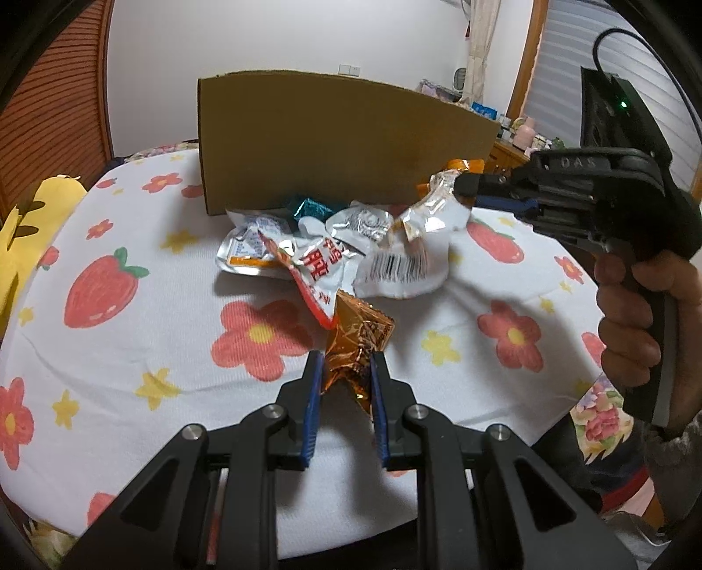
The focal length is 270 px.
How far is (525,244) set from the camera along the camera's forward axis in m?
0.29

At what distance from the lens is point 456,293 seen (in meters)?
0.20

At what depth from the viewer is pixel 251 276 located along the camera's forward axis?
172mm

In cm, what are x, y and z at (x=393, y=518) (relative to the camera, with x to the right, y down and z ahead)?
(1.9, 10.0, 8.5)

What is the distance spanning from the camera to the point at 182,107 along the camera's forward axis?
133.6 centimetres

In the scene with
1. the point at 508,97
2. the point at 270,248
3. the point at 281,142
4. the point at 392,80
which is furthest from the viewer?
the point at 392,80

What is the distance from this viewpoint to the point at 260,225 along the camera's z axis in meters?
0.18

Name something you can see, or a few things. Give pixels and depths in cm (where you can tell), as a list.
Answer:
- red-and-silver pouch (316, 267): 16.2 cm
- box wall (342, 144): 20.5 cm
- teal foil sweet (309, 208): 20.8 cm
- copper-orange foil snack packet (357, 337): 12.1 cm
- yellow cushion (26, 227)

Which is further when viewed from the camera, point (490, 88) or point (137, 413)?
point (490, 88)

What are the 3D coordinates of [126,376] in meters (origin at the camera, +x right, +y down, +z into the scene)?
(-0.121, 0.046, 0.103)

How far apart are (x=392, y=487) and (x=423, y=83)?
2499mm

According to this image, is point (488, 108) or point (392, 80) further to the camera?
point (392, 80)

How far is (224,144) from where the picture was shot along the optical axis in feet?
0.55

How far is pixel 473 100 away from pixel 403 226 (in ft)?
7.30

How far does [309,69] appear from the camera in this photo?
148.6 cm

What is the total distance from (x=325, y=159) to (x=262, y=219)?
0.246 feet

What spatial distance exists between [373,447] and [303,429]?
5.6cm

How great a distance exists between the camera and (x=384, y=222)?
21.3 cm
